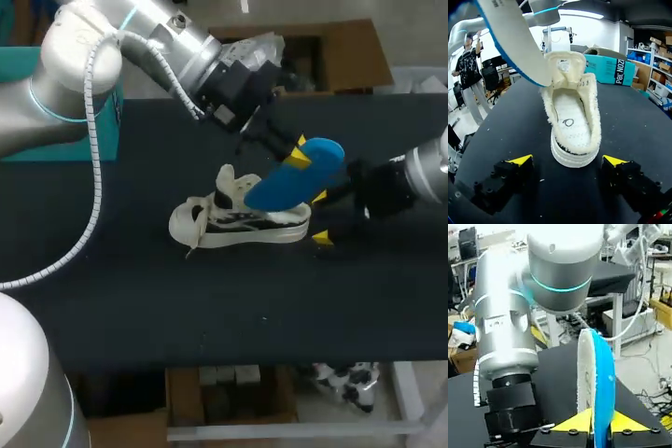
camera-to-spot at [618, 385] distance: 46.0 cm
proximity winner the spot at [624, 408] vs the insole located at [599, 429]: The insole located at [599, 429]
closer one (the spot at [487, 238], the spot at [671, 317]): The spot at [671, 317]
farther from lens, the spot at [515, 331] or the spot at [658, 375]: The spot at [658, 375]
